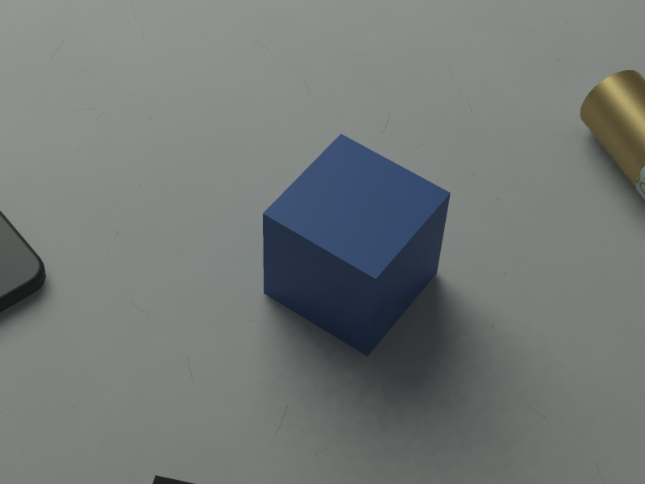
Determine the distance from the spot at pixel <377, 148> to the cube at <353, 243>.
11.0 centimeters
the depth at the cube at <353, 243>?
47.0 centimeters
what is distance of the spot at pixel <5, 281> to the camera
50.9 centimeters
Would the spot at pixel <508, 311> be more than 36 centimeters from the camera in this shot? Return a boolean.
true
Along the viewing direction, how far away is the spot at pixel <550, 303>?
52.0 centimeters
